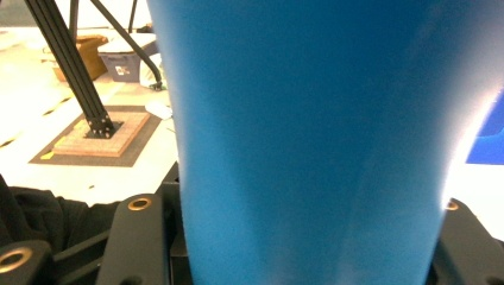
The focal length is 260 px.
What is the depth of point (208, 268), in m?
0.068
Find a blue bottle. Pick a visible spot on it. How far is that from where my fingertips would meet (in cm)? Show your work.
Where the fingertips would meet: pixel (272, 157), depth ≈ 11.2 cm
Blue bottle: pixel (309, 119), depth ≈ 4.5 cm
Ahead = object depth - fingertip depth = 4.5 - 11.2 = -6.7 cm
Right of the fingertips ≈ 0.1 cm
Down from the fingertips ≈ -1.1 cm
Total distance = sqrt(ahead^2 + right^2 + down^2) = sqrt((-6.7)^2 + 0.1^2 + (-1.1)^2) = 6.8 cm
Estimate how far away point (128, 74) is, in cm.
218.1
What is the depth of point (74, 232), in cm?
34.3
